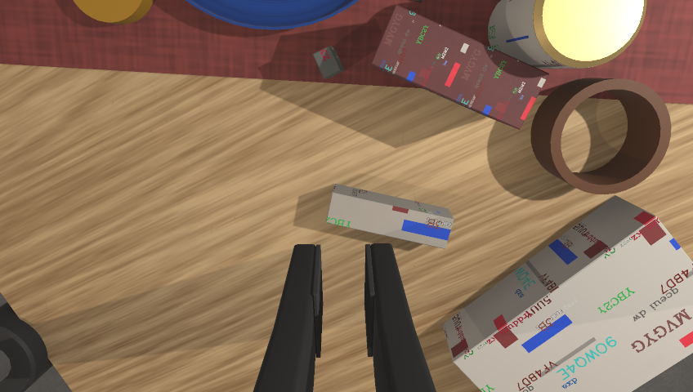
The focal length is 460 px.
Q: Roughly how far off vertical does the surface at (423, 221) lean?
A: 90°
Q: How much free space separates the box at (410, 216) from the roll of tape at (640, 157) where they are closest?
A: 9 cm
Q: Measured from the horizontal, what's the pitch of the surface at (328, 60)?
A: 0°
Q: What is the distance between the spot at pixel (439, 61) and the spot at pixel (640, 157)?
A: 20 cm
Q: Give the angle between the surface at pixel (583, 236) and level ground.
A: 90°
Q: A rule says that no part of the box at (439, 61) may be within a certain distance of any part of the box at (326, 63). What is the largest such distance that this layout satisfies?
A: 2 cm
